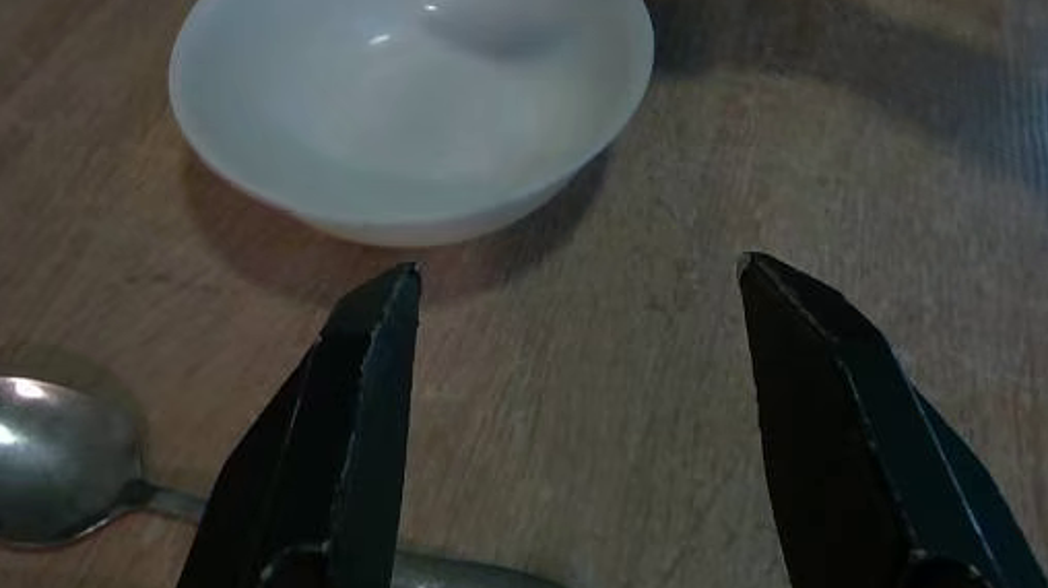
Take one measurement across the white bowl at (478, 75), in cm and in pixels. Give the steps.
Actual size ≈ 15.3 cm
Edge pixels: (170, 75), (648, 75)
Size in the image = 648 − 170 = 478 px
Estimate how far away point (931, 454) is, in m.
0.071
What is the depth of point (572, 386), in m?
0.238
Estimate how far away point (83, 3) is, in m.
0.359
